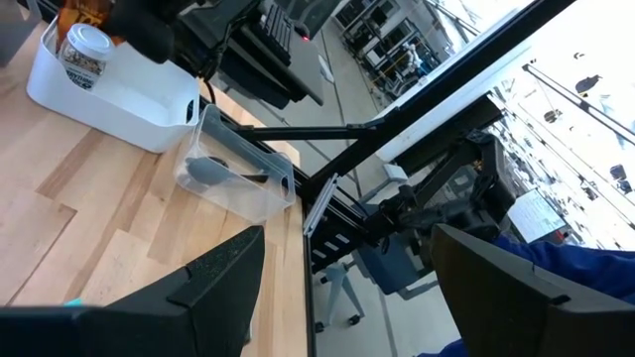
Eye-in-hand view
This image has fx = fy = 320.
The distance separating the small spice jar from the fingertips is 0.414 m.
